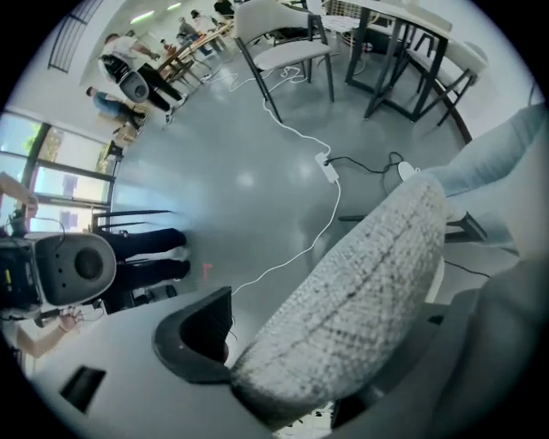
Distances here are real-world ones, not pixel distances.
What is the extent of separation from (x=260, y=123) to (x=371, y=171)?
2.921 ft

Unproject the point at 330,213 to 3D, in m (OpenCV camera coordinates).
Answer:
(0.328, -0.049, 0.747)

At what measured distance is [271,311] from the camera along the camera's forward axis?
82.7 centimetres

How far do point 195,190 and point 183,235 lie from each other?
0.425m

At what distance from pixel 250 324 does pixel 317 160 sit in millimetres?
1313

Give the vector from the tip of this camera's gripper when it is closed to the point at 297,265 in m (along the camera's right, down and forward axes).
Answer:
(0.123, 0.230, 0.683)

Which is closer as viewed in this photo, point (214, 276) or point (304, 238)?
point (304, 238)

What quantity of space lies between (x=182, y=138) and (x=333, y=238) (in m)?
1.868

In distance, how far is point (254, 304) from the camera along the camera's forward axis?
2.816 ft

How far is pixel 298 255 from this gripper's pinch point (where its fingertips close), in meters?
0.712

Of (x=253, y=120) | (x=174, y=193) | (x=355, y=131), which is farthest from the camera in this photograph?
(x=174, y=193)

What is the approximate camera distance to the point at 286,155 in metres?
0.825

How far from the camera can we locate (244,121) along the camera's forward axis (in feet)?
3.058

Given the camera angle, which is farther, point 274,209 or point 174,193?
point 174,193

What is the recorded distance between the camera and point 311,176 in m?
0.779

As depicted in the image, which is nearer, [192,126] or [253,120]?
[253,120]

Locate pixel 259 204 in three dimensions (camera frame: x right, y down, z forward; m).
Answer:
(-0.117, -0.113, 0.865)

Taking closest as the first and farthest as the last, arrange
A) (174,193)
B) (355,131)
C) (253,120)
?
(355,131) → (253,120) → (174,193)

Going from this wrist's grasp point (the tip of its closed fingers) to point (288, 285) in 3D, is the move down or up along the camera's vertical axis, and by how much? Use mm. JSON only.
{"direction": "down", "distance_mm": 379}

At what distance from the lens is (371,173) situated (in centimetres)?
68.1

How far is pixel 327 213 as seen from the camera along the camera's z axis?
2.468ft

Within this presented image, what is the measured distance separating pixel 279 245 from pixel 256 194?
0.384m

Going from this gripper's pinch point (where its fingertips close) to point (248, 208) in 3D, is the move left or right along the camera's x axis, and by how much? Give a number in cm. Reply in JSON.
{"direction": "left", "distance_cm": 20.6}

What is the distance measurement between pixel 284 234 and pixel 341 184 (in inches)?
18.80

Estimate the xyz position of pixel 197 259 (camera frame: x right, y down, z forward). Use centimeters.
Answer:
(-68.7, 33.4, 99.7)

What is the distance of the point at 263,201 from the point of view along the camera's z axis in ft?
2.813

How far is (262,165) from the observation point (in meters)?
0.870
